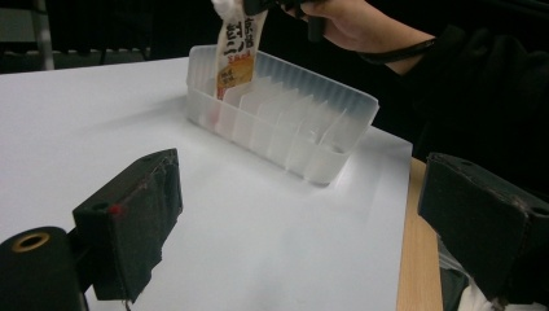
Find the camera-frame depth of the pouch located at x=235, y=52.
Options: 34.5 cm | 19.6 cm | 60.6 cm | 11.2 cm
34.5 cm
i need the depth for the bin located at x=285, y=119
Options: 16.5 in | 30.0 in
16.5 in
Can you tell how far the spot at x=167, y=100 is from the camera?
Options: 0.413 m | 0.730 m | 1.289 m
0.413 m
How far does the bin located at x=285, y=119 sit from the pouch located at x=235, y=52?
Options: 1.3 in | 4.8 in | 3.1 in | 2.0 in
4.8 in
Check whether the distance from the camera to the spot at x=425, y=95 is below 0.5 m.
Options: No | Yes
Yes
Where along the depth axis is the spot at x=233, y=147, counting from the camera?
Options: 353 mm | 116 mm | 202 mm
353 mm
